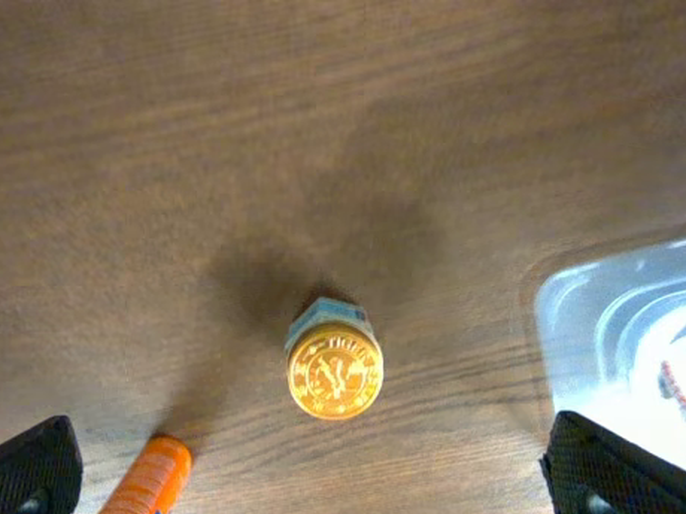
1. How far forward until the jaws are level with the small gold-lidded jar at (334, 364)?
0.088 m
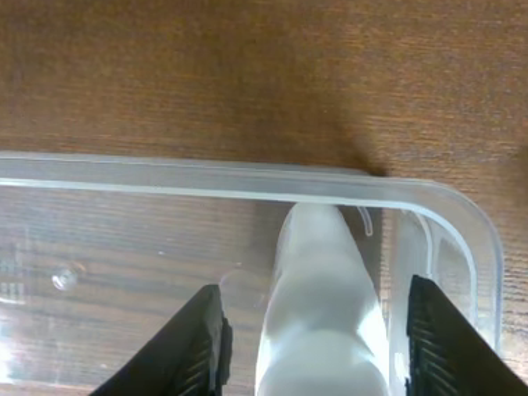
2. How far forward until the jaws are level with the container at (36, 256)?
0.100 m
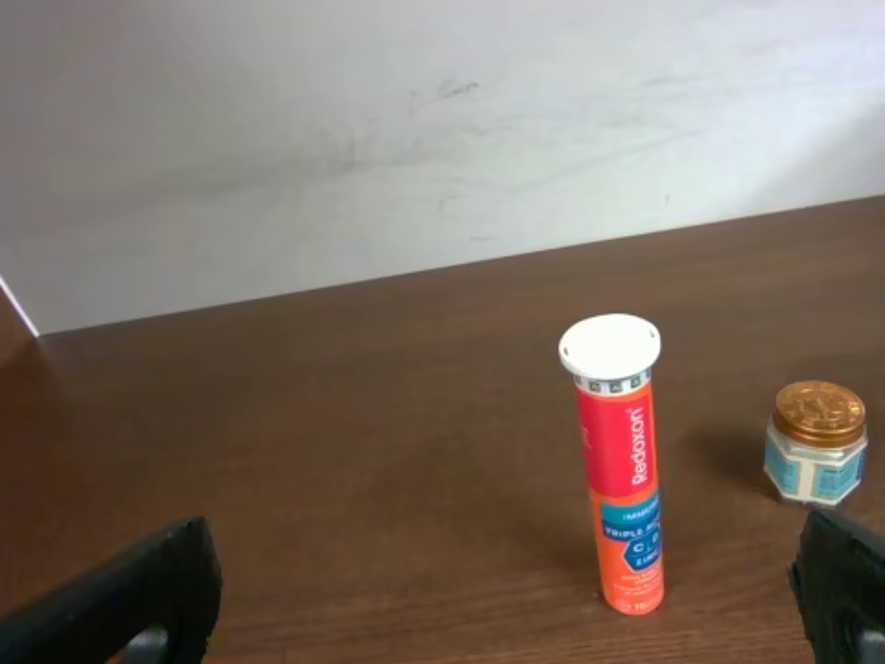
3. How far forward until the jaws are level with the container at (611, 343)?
0.108 m
